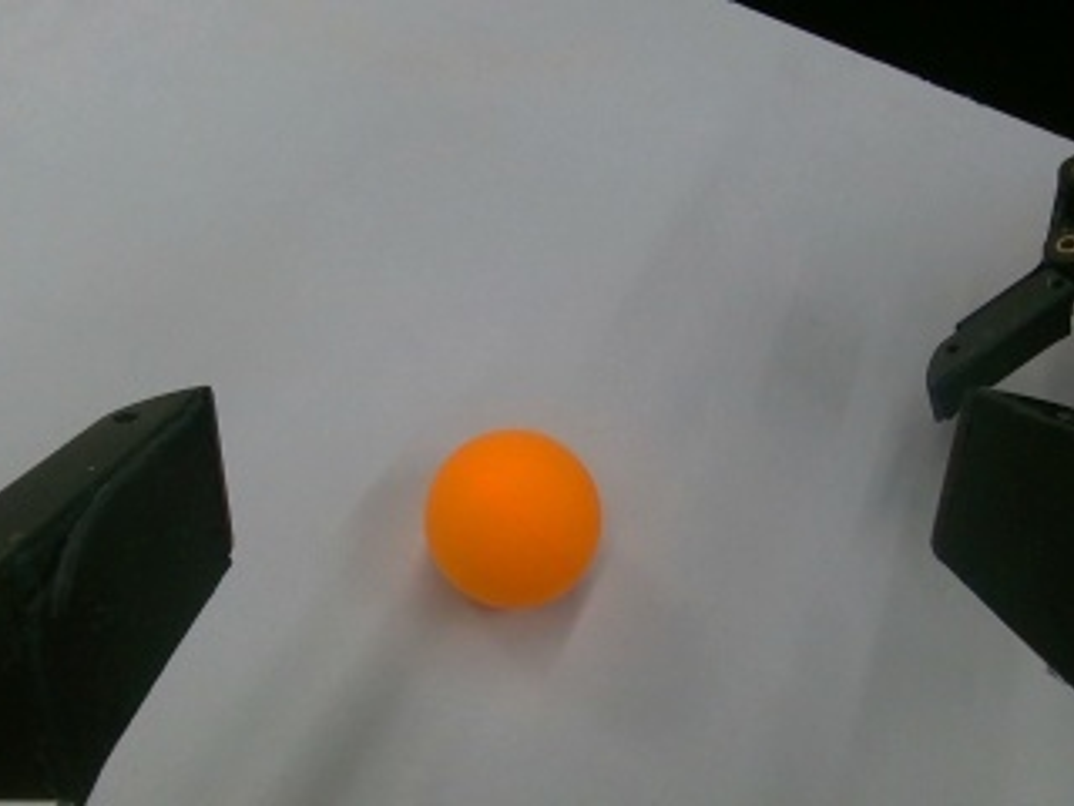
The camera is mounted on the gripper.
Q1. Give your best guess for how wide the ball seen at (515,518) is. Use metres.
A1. 0.038 metres.

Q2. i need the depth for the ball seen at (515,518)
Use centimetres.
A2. 15.0 centimetres.

